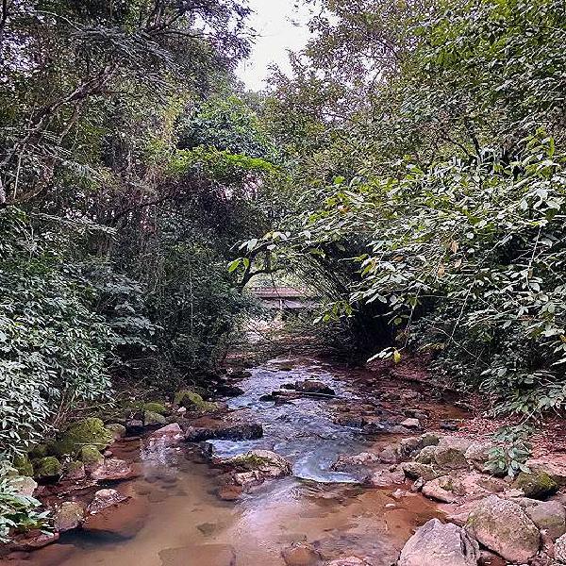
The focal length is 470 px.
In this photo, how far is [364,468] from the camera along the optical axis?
15.6 ft

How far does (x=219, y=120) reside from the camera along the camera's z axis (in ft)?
32.2

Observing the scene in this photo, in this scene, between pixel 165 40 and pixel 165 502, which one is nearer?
pixel 165 502

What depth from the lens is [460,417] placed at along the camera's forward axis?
612cm

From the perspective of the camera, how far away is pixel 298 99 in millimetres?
8234

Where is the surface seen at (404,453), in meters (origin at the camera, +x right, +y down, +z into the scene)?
(1.28, 1.80, 4.95)

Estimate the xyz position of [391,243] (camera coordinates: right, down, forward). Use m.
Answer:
(0.47, -0.17, 2.05)

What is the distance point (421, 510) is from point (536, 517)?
2.92 ft

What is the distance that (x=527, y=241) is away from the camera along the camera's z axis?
2.26 m

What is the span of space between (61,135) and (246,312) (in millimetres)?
4749

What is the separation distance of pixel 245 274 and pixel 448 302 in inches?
235

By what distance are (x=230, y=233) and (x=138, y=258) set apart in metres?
2.11

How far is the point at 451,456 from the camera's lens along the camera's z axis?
4344 millimetres

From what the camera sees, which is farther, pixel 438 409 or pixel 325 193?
pixel 438 409

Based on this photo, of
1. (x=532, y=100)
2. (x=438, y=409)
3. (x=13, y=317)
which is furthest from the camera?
(x=438, y=409)

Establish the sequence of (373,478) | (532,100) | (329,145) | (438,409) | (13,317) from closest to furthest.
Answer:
(532,100) < (13,317) < (373,478) < (438,409) < (329,145)

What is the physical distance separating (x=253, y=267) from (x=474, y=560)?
7.74 metres

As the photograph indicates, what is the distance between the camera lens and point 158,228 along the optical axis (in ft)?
24.6

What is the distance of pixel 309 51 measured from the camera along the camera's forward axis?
8.18 m

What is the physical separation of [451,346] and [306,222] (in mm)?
3245

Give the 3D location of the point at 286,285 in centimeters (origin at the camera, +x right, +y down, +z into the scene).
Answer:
(9, 7, 1296)

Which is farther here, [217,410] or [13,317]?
[217,410]

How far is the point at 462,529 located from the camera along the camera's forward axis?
120 inches
